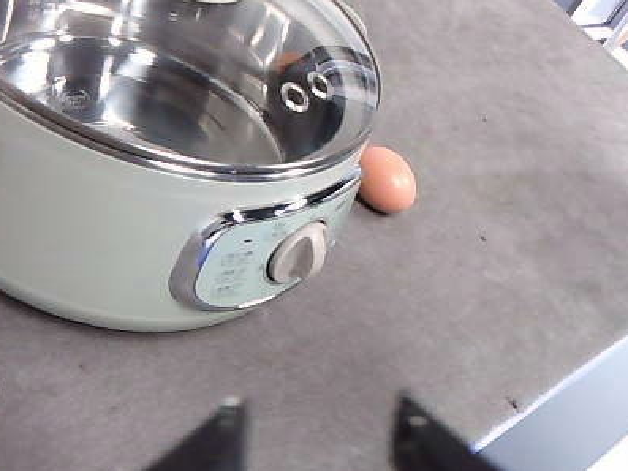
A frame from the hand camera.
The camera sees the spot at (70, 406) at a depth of 36.1cm.
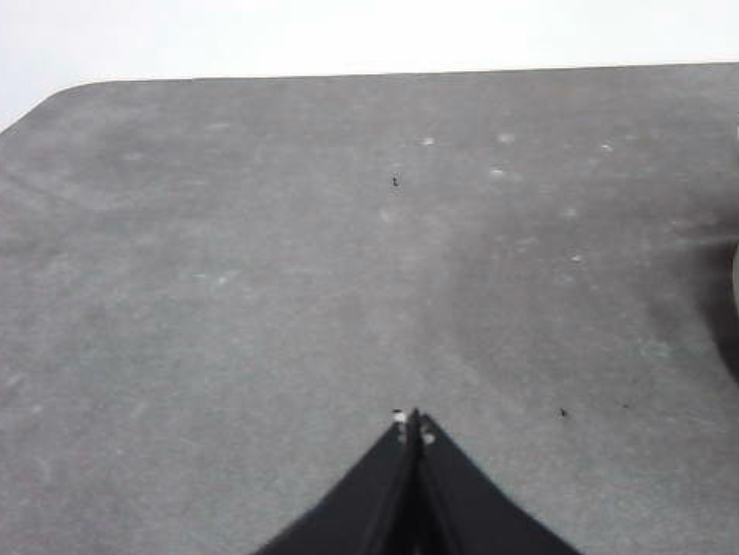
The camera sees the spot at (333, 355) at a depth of 35.1cm.
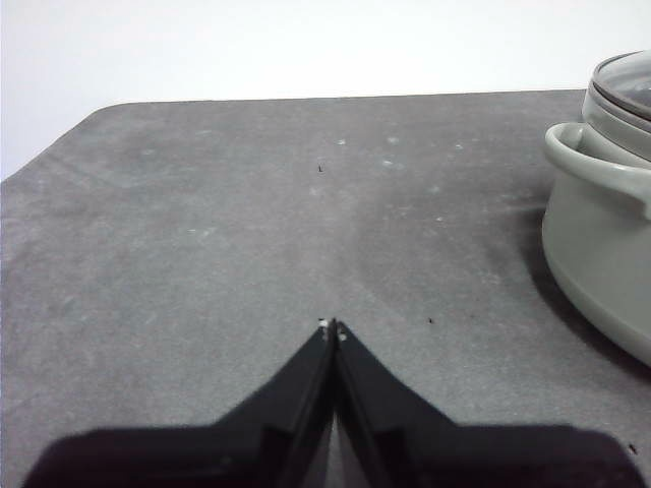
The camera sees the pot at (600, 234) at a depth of 25.6cm.
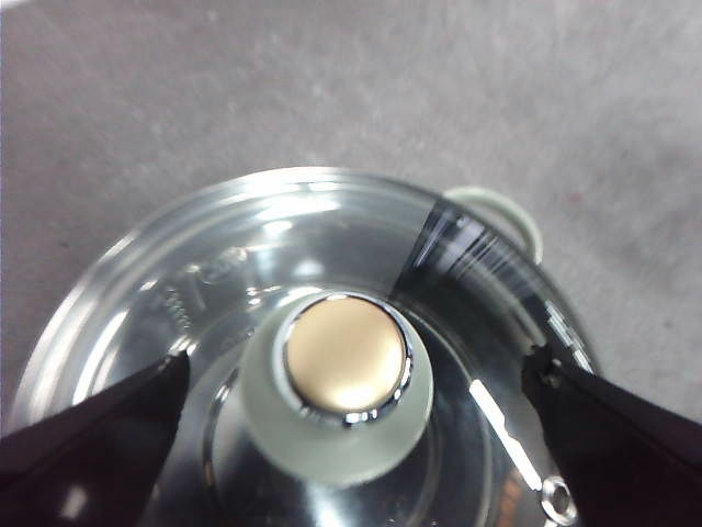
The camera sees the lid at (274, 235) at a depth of 26.8cm.
